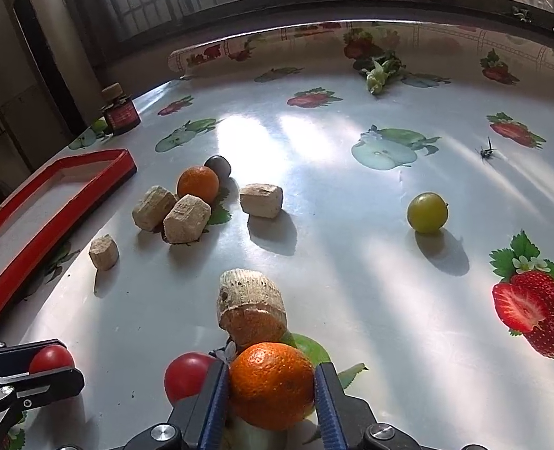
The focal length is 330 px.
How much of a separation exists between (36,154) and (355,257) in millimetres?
2313

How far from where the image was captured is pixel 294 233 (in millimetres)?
225

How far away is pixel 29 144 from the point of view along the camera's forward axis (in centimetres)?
166.0

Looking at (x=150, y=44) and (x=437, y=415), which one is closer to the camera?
(x=437, y=415)

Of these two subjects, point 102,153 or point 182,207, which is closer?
point 182,207

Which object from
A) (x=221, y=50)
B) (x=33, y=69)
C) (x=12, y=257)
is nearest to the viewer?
(x=12, y=257)

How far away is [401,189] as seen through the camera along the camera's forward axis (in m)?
0.24

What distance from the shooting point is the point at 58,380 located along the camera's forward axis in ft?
0.44

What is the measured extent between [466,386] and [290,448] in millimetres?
89

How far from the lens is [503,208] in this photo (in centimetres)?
20.7

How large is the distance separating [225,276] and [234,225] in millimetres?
86

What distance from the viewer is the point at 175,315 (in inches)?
7.48

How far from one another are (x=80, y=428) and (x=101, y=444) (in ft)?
0.07

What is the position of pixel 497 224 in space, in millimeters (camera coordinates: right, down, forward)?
(158, -8, 196)

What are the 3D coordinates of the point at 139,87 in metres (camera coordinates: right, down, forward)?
(-0.868, -0.931, 1.854)

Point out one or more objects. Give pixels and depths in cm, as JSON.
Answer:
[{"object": "dark jar", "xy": [121, 112], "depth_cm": 50.6}, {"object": "small green fruit", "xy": [428, 212], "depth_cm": 19.0}]

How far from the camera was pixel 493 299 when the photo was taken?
153mm

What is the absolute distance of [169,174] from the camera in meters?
0.34
